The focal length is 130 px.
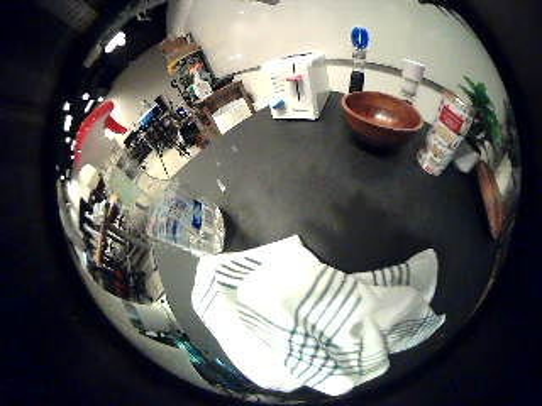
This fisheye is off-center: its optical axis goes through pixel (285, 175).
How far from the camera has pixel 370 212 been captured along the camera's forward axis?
0.182 metres

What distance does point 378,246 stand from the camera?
0.481 ft

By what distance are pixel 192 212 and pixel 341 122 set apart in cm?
40.6

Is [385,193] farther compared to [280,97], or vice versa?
[280,97]

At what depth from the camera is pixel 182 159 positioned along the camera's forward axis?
200.3cm

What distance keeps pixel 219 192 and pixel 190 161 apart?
24.5 centimetres

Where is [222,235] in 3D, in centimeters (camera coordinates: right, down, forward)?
(-11.4, 11.2, 19.1)

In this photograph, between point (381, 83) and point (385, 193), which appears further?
point (381, 83)

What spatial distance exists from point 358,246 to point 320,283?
100 millimetres

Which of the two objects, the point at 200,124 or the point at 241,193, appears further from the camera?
the point at 200,124

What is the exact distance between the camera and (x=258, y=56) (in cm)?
69.2

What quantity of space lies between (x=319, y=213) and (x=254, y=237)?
116 millimetres

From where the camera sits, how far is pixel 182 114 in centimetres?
327.7

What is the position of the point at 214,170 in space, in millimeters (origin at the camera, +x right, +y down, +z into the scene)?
(-210, -4, 330)

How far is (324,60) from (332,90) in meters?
0.205

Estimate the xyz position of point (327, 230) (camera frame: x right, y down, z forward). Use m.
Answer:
(0.062, 0.092, 0.182)

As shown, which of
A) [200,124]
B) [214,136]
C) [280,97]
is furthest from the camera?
[214,136]

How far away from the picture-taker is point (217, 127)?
0.967 m

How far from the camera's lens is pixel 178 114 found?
3.184 m

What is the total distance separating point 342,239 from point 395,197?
0.127 metres

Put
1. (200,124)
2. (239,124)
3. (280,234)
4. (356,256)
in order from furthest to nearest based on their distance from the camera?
(200,124)
(239,124)
(280,234)
(356,256)

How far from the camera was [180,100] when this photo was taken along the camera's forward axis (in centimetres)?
302.5

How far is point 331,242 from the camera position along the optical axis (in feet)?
0.555
